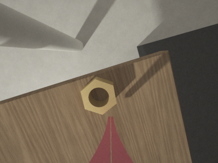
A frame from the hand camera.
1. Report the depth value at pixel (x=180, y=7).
96.0 centimeters
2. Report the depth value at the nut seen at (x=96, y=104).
16.4 centimeters
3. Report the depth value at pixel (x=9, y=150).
19.1 centimeters
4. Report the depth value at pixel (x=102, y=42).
100.8 centimeters
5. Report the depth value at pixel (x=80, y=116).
18.1 centimeters
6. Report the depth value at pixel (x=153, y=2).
95.2 centimeters
